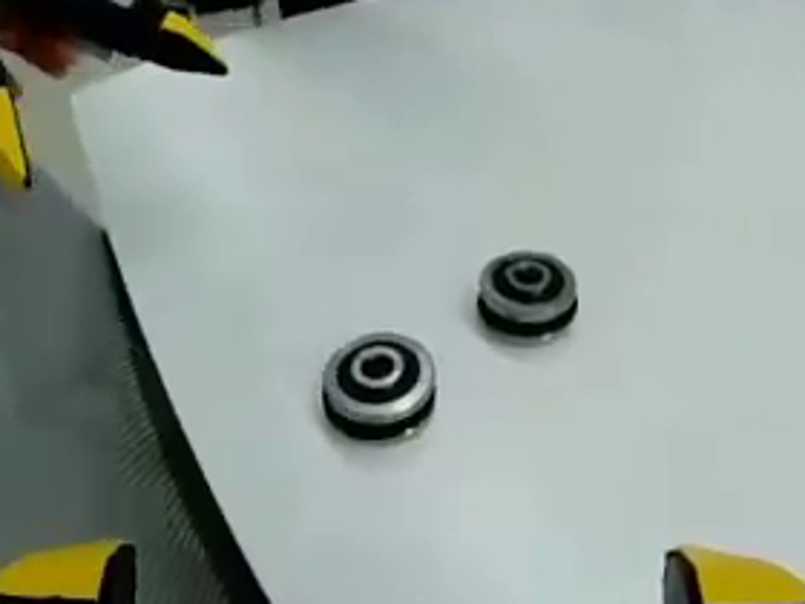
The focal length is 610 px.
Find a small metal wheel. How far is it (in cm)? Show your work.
Pixel: (378, 381)
Edge pixels: (323, 386), (435, 386)
Size in the image = 435 - 323 = 112 px
Actual size ~ 4.2 cm
Depth = focal length * actual size / size in the image = 610 * 4.2 / 112 = 22.9 cm
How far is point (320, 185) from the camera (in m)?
0.36
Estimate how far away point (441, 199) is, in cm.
33.9
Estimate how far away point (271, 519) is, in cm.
19.5
